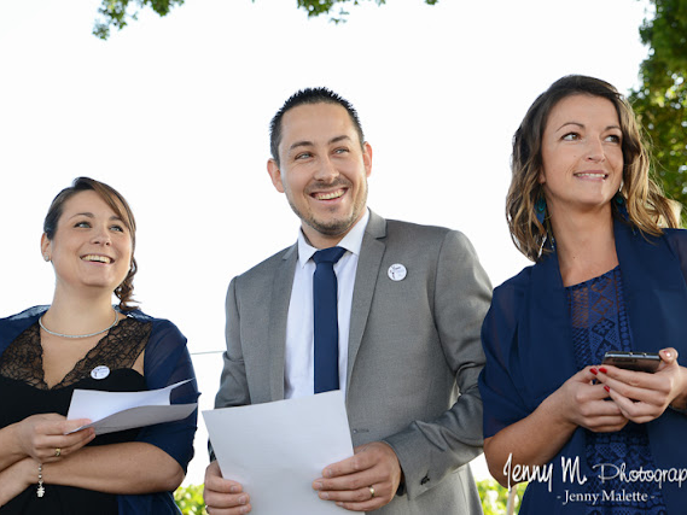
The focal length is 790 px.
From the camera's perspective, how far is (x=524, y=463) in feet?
7.36

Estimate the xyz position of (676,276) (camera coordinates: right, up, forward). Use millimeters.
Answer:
(913, -53, 2166)

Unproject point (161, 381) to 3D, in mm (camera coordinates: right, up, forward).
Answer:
(-675, -461, 2943)

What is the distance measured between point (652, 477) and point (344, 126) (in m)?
1.64

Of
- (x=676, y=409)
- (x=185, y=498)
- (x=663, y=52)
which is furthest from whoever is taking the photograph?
(x=663, y=52)

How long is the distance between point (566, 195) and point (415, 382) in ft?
2.63

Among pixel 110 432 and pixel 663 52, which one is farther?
pixel 663 52

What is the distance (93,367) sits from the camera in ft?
9.66

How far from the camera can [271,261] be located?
3.13m

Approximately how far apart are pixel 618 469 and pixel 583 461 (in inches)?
3.6

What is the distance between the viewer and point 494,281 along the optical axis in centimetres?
305

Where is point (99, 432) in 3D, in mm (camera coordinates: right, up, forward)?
(-802, -575, 2614)

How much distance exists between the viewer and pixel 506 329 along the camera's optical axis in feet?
7.79

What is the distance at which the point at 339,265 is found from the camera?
2.91 metres

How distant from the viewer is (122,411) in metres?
2.47

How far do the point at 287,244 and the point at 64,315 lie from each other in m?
0.94

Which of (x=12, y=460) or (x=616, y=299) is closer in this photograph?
(x=616, y=299)

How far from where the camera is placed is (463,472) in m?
2.77

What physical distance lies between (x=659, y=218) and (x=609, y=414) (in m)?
0.77

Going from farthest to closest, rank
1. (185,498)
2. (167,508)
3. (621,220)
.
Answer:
(185,498)
(167,508)
(621,220)

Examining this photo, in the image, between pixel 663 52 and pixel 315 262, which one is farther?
pixel 663 52

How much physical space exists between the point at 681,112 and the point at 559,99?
5.03 meters

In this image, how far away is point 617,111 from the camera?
96.2 inches
